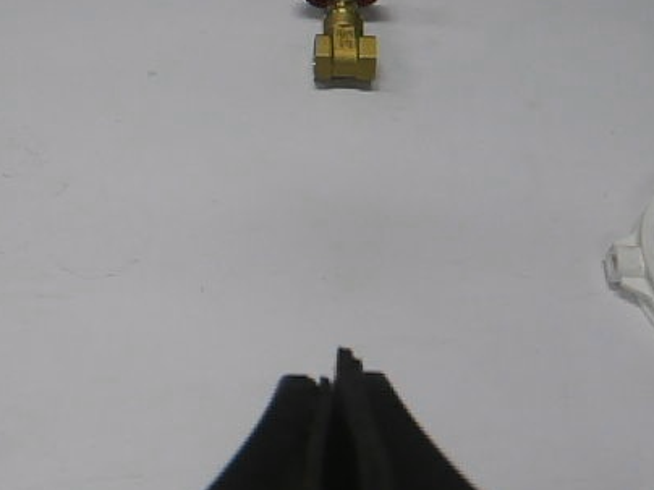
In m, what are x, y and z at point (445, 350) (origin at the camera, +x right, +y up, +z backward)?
(0.053, -0.047, -0.356)

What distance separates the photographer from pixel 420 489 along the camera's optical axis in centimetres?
8.4

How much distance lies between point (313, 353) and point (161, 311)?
0.234ft

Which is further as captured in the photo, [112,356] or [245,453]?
[112,356]

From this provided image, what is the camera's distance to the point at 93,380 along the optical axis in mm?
337

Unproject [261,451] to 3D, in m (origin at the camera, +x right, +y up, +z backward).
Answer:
(-0.008, -0.025, -0.096)

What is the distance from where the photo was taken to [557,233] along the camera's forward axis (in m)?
0.397

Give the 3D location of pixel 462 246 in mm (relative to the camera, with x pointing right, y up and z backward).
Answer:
(66, -1, -389)

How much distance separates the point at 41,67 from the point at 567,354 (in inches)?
12.41

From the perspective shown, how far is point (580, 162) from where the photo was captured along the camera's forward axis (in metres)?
0.426

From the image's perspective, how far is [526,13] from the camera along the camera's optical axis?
0.494 m

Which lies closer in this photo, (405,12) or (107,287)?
(107,287)

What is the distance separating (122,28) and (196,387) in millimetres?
235

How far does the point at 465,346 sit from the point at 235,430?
0.356 ft

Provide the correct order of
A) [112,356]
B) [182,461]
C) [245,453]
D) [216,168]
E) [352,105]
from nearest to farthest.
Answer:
[245,453], [182,461], [112,356], [216,168], [352,105]

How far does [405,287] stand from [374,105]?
0.119 meters

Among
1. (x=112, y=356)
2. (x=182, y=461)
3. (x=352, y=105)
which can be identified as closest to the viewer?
(x=182, y=461)

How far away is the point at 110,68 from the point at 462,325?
0.791 ft

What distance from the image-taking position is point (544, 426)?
338 millimetres

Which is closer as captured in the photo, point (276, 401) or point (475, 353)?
point (276, 401)

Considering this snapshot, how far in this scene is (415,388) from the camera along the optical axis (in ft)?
1.128

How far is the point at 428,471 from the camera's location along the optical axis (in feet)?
0.293

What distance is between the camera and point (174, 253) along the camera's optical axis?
0.377m
